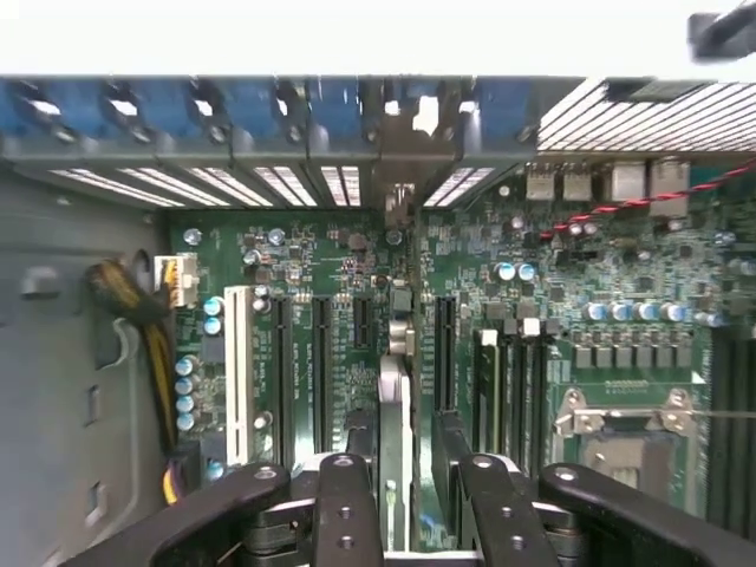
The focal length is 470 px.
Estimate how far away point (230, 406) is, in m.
0.222
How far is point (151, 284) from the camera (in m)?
0.219
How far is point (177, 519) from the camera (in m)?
0.082
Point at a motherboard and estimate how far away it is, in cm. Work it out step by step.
Pixel: (565, 337)
Endpoints: (177, 371), (714, 352)
Size in the image = sqrt((714 - 177)^2 + (371 - 352)^2) = 537 px
True size ≈ 27.3 cm
Distance = focal length * true size / size in the image = 470 * 27.3 / 537 = 23.9 cm
